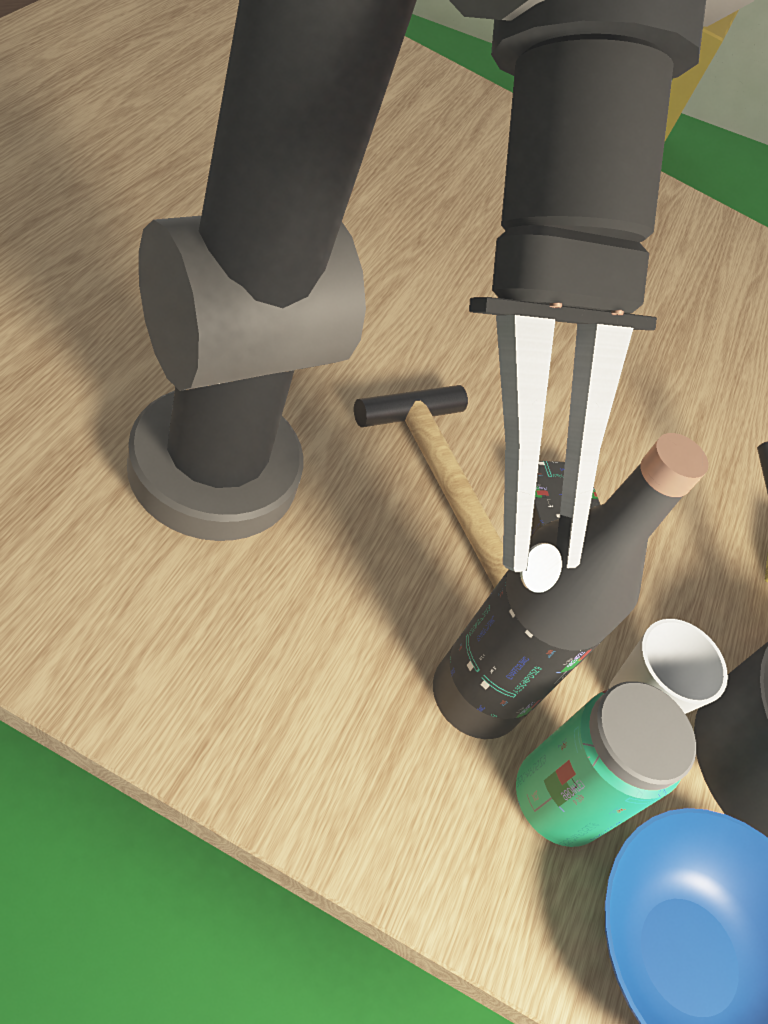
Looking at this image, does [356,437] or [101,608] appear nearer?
[101,608]

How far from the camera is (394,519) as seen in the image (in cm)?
77.8

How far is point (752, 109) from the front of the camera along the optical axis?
284.6cm

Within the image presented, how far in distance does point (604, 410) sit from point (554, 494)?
421 millimetres

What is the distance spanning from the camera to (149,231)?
56.6 cm

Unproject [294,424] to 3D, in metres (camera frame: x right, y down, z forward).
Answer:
(-0.081, -0.079, 0.809)

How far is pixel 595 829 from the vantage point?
0.609 metres

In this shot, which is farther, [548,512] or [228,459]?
[548,512]

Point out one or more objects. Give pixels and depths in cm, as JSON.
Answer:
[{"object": "jar", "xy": [606, 764], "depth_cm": 55.5}, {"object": "hammer", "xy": [440, 460], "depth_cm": 80.2}]

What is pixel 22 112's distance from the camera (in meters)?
0.959

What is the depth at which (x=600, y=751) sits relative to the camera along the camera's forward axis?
1.826ft

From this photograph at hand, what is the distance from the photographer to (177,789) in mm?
594

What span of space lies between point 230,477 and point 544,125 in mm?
413

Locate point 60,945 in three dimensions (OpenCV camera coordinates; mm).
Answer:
(-388, 520, 1070)

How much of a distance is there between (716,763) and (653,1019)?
0.197 meters

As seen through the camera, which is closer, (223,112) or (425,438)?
(223,112)

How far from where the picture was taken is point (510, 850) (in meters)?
0.633

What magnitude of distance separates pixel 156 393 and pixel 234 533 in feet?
0.546
